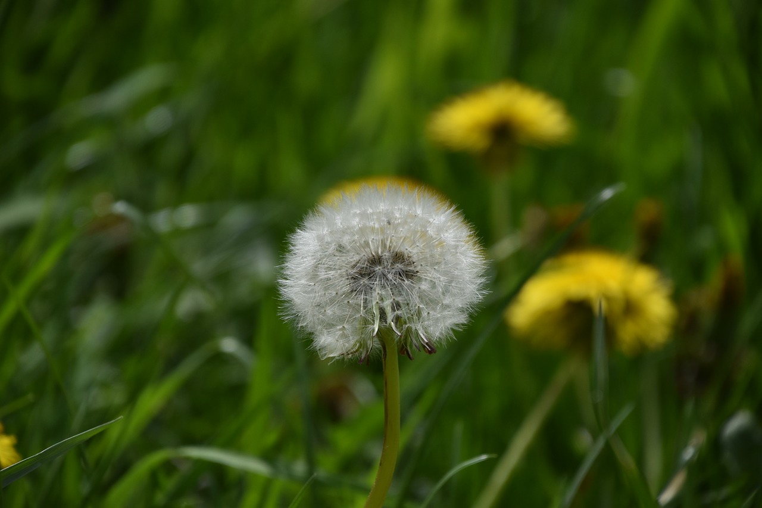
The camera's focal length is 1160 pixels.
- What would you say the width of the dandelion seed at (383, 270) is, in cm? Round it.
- 4 cm
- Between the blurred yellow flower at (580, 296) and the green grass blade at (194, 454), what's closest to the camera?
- The green grass blade
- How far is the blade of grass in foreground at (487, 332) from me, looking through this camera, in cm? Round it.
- 27 cm
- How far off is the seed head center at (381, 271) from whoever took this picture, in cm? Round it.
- 22 cm
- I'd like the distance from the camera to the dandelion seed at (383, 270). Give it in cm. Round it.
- 22 cm
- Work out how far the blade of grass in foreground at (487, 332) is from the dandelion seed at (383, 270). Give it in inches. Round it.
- 2 in
